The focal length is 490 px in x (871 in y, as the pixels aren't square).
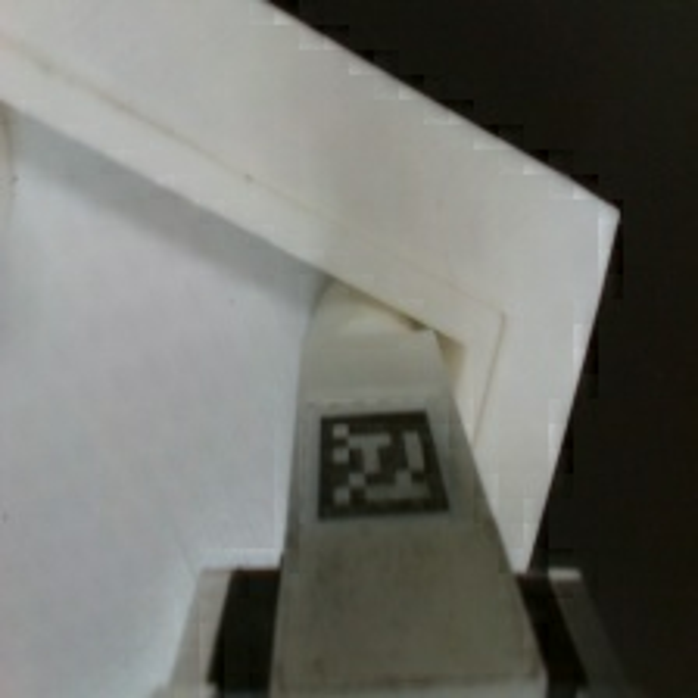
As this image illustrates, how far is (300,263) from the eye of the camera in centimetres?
13.4

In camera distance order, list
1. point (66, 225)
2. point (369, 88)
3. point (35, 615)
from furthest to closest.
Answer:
point (35, 615) > point (66, 225) > point (369, 88)

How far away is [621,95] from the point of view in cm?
13.2

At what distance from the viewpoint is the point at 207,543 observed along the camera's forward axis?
0.150m

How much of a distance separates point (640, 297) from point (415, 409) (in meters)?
0.095

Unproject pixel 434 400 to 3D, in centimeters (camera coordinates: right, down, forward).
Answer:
(1.4, 0.6, 8.5)

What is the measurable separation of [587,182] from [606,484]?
0.055 m

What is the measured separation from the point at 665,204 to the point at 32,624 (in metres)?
0.201

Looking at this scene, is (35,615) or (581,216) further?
(35,615)

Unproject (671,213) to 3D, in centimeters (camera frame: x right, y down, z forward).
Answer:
(8.9, -2.1, 13.9)

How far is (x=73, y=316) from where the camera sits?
13.5cm

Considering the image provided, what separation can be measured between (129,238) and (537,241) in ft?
0.339

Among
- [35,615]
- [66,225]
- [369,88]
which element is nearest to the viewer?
[369,88]

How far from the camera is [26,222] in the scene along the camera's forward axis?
0.130 meters

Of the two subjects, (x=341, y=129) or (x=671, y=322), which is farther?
(x=671, y=322)

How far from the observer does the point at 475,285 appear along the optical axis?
0.112m

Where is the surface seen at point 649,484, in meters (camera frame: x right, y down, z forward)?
(0.093, 0.025, 0.155)

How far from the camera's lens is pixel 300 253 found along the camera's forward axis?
0.357 feet

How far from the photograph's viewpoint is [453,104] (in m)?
0.131

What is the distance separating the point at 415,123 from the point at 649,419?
9.8 centimetres

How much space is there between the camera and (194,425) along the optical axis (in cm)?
14.3

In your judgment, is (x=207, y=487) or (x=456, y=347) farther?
(x=207, y=487)
